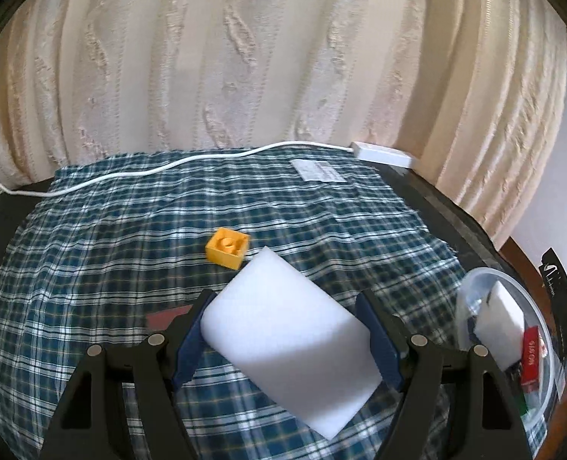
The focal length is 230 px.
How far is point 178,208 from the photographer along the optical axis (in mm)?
265

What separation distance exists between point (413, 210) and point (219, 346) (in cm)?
37.3

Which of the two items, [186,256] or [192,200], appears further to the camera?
[192,200]

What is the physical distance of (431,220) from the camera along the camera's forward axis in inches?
13.29

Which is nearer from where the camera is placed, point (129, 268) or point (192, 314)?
point (192, 314)

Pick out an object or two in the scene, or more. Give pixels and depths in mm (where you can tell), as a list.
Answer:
- cream curtain (289, 72): 331 mm
- yellow toy brick (227, 246): 211 mm
- white power strip (384, 155): 482 mm
- plaid cloth (137, 243): 214 mm
- white cable (156, 169)
- white label (318, 170): 399 mm

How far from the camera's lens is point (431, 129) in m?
0.44

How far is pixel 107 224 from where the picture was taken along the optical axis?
0.23 meters

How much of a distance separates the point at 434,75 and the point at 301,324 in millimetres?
580

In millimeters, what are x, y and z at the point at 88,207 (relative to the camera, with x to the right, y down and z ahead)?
(-278, -33, 246)

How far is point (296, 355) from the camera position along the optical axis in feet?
0.28

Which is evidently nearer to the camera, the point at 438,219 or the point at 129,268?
the point at 129,268

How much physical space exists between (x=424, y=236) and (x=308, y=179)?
20.1 cm

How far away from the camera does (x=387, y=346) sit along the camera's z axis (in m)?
0.07

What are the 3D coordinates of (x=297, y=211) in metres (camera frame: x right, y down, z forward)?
(0.018, -0.024, 0.300)

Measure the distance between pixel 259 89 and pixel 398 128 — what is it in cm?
35.5

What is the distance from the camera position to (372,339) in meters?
0.09

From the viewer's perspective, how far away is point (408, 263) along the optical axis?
255 millimetres
